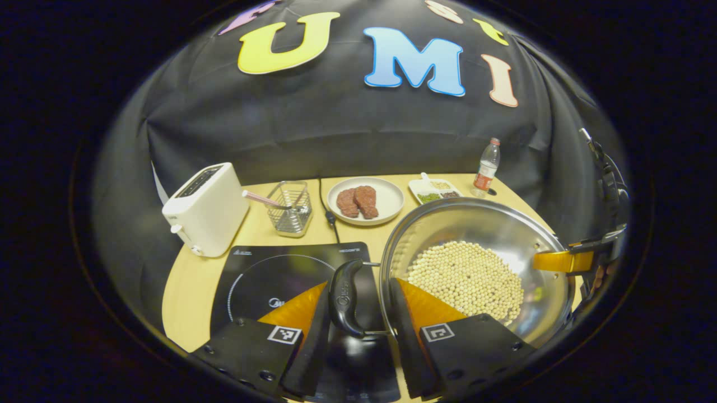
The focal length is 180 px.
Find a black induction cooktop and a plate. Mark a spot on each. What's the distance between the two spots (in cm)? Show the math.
Black induction cooktop: at (270, 273), depth: about 24.9 cm
Plate: at (389, 195), depth: about 46.6 cm
Offset in the image plane: about 27.6 cm
Depth offset = 46.6 - 24.9 = 21.7 cm
Straight-line distance = sqrt(offset in the image plane^2 + depth offset^2) = sqrt(27.6^2 + 21.7^2) = 35.1 cm
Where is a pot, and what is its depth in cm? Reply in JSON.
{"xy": [459, 219], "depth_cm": 22.5}
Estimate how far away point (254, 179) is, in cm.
55.2
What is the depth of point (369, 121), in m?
0.465
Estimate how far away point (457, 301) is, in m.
0.156
